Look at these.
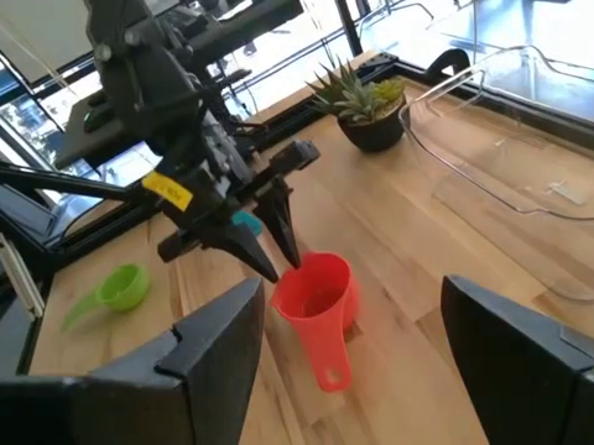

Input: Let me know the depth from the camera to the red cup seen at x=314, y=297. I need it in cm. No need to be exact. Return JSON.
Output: {"value_cm": 41}
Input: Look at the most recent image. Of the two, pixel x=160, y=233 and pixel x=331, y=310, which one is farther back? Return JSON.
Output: {"value": "pixel x=160, y=233"}
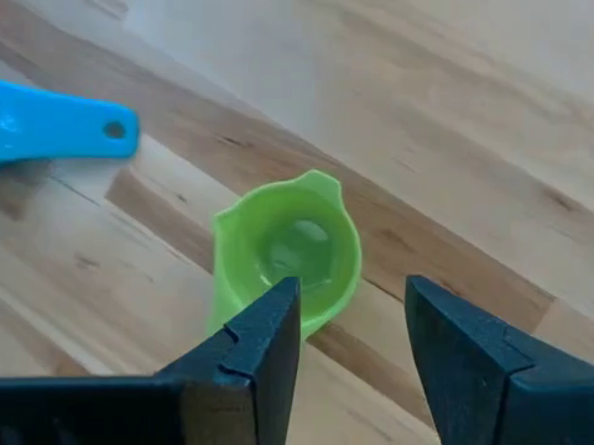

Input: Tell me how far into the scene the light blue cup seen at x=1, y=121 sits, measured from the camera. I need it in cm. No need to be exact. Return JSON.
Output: {"value_cm": 22}
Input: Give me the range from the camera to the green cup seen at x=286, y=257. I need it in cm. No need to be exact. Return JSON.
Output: {"value_cm": 21}
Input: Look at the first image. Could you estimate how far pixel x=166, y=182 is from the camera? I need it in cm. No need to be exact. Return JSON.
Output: {"value_cm": 33}
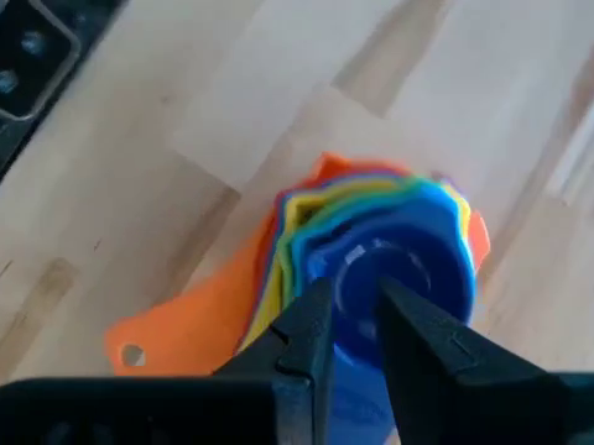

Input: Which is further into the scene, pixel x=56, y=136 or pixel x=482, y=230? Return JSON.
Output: {"value": "pixel x=56, y=136"}
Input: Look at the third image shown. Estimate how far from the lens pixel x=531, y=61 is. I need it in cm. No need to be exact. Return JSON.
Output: {"value_cm": 21}
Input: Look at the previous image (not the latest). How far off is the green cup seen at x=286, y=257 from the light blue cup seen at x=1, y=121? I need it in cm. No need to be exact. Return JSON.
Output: {"value_cm": 17}
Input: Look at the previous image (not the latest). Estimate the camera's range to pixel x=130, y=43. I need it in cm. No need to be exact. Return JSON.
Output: {"value_cm": 24}
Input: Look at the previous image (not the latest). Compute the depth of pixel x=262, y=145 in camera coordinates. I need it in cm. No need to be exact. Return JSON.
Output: {"value_cm": 22}
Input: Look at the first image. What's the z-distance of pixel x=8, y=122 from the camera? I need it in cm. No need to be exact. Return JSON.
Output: {"value_cm": 326}
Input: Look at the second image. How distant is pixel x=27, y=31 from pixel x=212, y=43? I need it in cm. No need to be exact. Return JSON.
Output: {"value_cm": 12}
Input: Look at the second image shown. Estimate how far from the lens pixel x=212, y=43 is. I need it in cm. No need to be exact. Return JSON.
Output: {"value_cm": 23}
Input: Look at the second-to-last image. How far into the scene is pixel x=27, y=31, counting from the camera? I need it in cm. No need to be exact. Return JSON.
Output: {"value_cm": 25}
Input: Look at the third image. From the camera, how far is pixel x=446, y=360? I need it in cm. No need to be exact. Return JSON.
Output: {"value_cm": 6}
